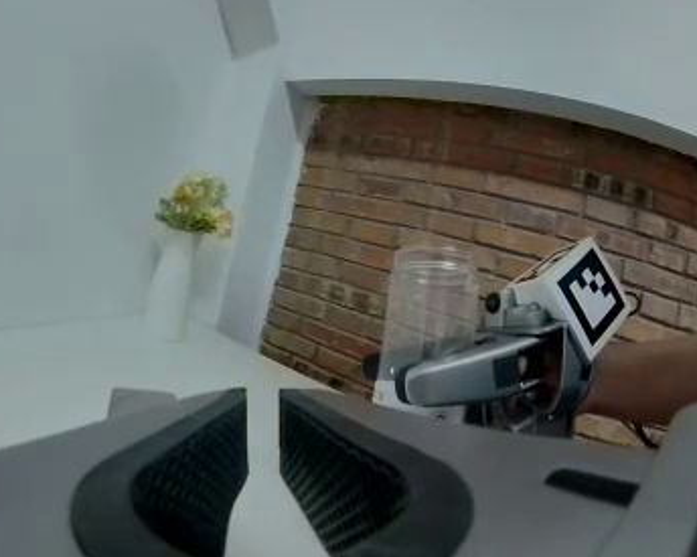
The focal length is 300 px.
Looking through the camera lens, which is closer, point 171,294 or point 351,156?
point 171,294

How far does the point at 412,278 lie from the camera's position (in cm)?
22.1

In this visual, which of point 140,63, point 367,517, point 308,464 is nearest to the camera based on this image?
point 367,517

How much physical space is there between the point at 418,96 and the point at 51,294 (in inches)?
35.30

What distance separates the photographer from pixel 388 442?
77 millimetres

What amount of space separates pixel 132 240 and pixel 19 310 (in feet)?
0.90

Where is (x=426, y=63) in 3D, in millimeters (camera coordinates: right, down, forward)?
(189, -446, 577)

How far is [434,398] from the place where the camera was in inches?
7.04

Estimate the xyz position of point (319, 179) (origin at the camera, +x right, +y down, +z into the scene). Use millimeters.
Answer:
(-73, -271, 810)

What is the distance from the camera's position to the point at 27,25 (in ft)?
0.67

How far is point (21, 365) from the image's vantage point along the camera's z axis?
11.02 inches

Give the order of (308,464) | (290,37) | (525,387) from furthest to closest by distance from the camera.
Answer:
(290,37), (525,387), (308,464)

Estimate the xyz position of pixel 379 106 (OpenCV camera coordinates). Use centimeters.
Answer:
(10.1, -45.1, 75.5)

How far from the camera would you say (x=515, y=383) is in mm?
190

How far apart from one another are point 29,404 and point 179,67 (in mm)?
703

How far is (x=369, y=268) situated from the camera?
78.7 centimetres

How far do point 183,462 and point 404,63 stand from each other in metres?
0.75

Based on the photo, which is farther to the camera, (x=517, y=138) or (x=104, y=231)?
(x=517, y=138)

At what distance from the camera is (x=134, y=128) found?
1.534 ft

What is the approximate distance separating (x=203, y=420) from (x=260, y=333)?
2.736 feet

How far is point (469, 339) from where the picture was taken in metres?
0.21

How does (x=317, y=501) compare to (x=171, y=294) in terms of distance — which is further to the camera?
(x=171, y=294)

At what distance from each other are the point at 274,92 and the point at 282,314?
0.60 meters
